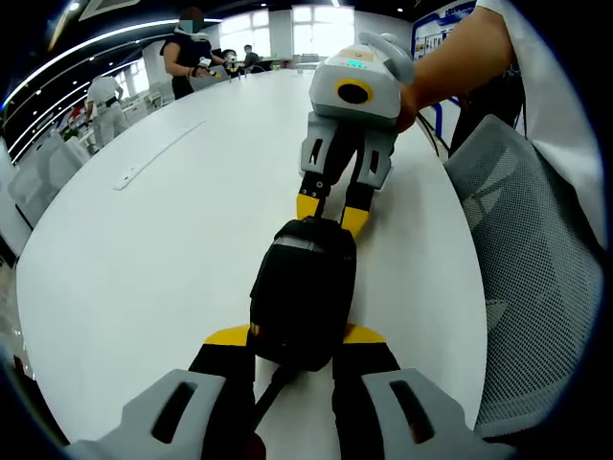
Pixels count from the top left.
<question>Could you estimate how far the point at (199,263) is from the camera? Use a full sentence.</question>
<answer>Measured from the camera, the point at (199,263) is 7.0 inches away.</answer>
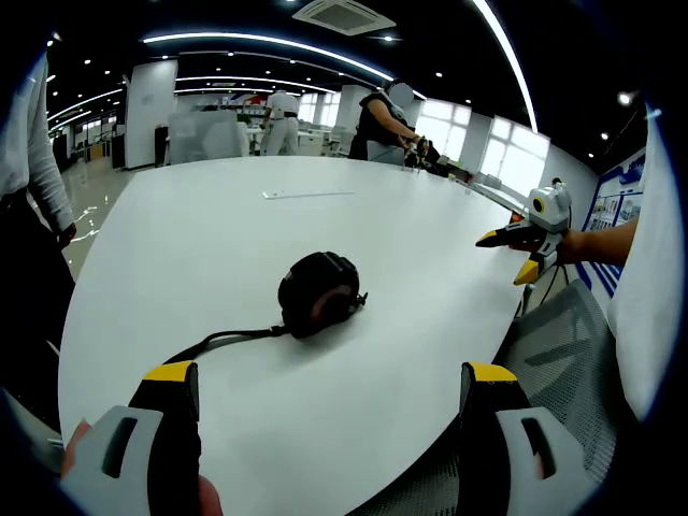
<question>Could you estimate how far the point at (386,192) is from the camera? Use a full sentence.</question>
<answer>Measured from the camera, the point at (386,192) is 32.4 inches away.</answer>
